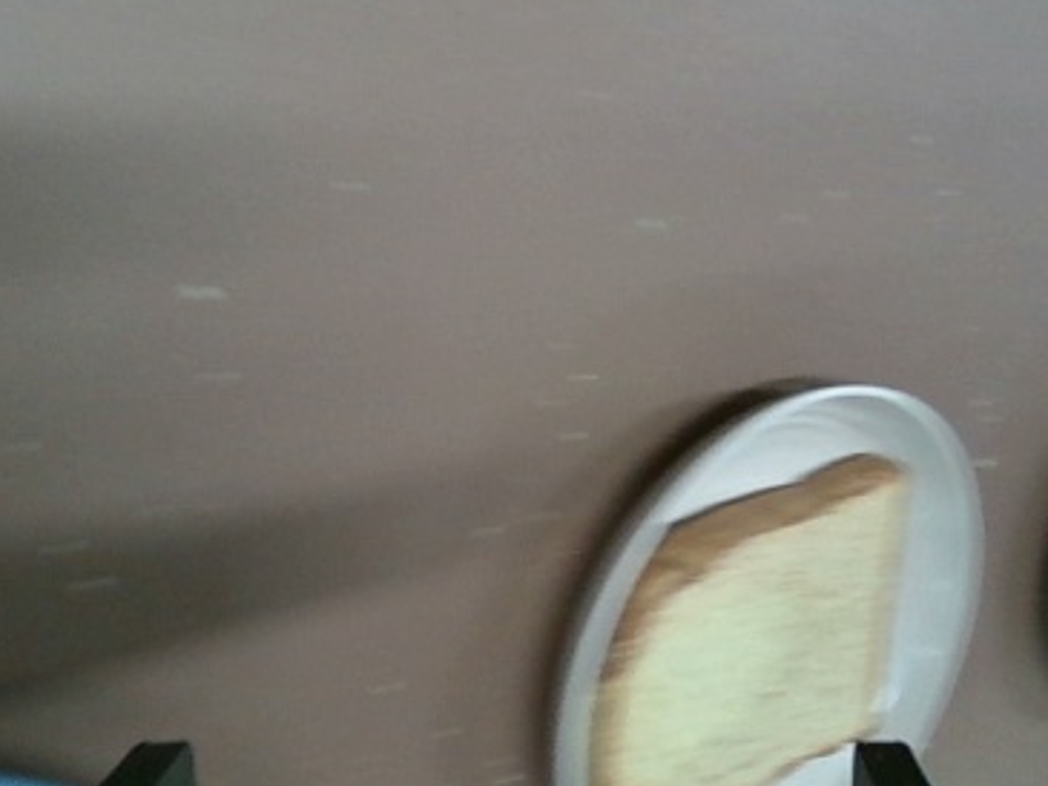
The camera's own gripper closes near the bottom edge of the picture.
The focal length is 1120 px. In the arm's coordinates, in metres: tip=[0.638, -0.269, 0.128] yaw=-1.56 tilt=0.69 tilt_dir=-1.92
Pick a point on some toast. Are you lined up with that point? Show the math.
Toast: at (759, 646)
Spot straight below the gripper: (205, 468)
Offset right in the image: about 0.178 m
Offset up in the image: about -0.115 m
Image right, in the arm's axes = (cos(yaw), sin(yaw)) = (cos(-1.56), sin(-1.56)) = (0.011, -1.000)
Image up, in the arm's axes = (-sin(yaw), cos(yaw)) = (1.000, 0.011)
Move = offset right * image right + offset up * image up = 0.178 * (0.011, -1.000) + (-0.115) * (1.000, 0.011) = (-0.113, -0.179) m
Target = tip + move = (0.638, -0.269) + (-0.113, -0.179) = (0.525, -0.448) m
Length of the move = sqrt((-0.113)^2 + (-0.179)^2) = 0.212 m
Lined up (within 0.02 m)? 0.212 >= 0.02, so no
